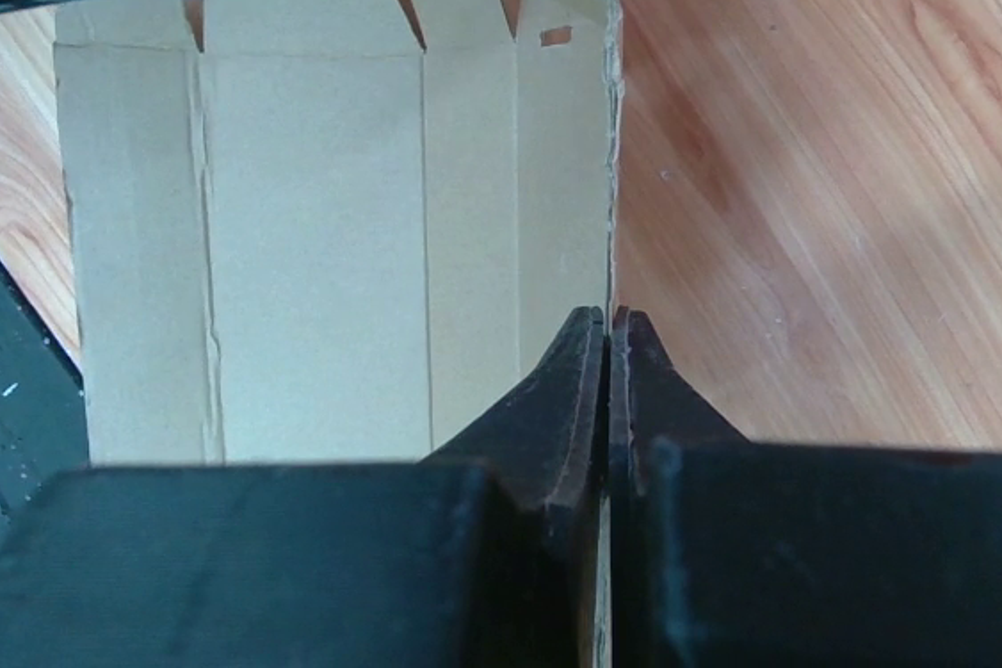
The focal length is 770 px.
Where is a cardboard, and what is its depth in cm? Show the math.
Location: (342, 173)
Edge pixels: (63, 138), (616, 138)
Size in pixels = 616 - 63 = 553 px
True size ≈ 22.0 cm
Depth = focal length * true size / size in pixels = 770 * 22.0 / 553 = 30.6 cm
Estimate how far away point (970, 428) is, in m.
0.286
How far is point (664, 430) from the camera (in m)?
0.085
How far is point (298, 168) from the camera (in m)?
0.294
